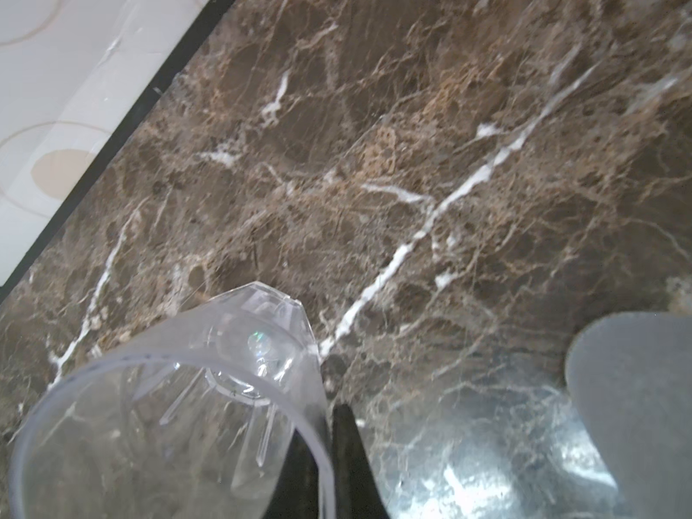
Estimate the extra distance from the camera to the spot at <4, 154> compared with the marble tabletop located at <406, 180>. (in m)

0.038m

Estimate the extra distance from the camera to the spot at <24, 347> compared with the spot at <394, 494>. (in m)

0.074m

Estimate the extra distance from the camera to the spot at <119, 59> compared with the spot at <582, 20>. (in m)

0.059m

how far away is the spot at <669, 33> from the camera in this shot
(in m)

0.128m

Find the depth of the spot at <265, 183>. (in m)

0.177m

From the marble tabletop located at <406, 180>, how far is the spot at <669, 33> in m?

0.115m

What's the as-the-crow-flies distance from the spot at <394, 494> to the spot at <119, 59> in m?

0.323m

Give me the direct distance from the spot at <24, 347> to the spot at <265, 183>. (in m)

0.283m

